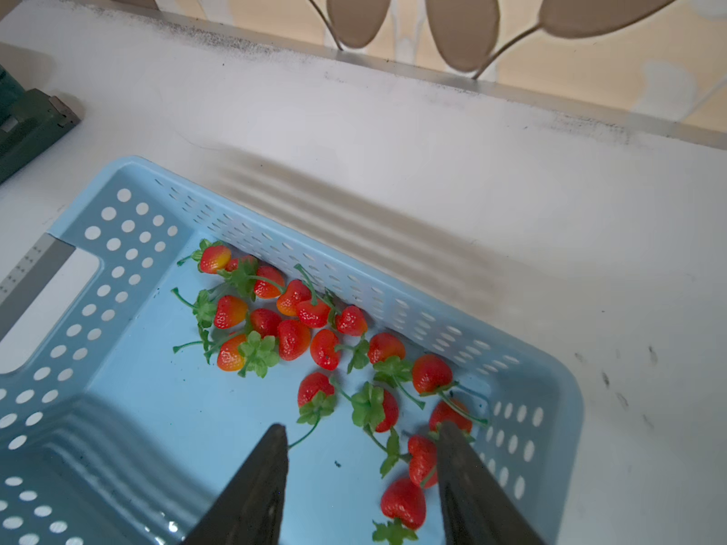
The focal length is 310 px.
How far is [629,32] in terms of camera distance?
0.27 m

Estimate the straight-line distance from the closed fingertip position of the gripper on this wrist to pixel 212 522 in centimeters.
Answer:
4.4

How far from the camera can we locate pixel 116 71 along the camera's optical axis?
0.36 meters

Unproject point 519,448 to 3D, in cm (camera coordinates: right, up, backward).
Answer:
(7.8, -8.3, -15.9)

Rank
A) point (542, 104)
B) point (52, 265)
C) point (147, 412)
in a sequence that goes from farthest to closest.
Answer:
1. point (542, 104)
2. point (147, 412)
3. point (52, 265)

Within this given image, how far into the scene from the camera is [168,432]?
0.21 metres

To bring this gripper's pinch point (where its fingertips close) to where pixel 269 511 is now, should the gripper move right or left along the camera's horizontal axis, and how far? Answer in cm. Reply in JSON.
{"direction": "left", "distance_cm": 2.1}

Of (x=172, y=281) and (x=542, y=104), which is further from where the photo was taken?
(x=542, y=104)

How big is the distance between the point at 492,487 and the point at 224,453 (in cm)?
19.8

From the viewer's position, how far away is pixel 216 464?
8.08 inches

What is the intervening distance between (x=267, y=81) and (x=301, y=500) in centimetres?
37.8

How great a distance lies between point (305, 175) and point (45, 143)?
29.2cm

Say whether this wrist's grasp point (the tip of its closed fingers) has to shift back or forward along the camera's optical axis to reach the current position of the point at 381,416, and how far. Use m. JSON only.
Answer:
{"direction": "forward", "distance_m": 0.111}

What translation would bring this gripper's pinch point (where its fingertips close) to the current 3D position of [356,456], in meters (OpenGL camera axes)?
(-0.001, -0.064, -0.108)

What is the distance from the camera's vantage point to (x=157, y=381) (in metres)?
0.23

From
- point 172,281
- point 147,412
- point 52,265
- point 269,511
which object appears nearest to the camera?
point 269,511

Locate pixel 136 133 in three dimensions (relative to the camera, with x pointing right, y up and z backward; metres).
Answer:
(-0.249, 0.142, -0.322)

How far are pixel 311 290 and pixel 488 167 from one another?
194mm

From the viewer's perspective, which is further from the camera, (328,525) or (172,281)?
(172,281)

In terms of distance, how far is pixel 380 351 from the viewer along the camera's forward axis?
0.22 m

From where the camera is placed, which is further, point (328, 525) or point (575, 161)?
point (575, 161)

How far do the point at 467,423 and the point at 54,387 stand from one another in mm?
291

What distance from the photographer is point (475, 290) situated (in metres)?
0.24

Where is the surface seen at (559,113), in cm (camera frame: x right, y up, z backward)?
(19.3, 14.7, -30.9)

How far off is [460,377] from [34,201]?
1.417ft

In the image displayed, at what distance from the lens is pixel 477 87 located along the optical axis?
0.33 metres

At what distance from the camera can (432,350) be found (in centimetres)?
21.7
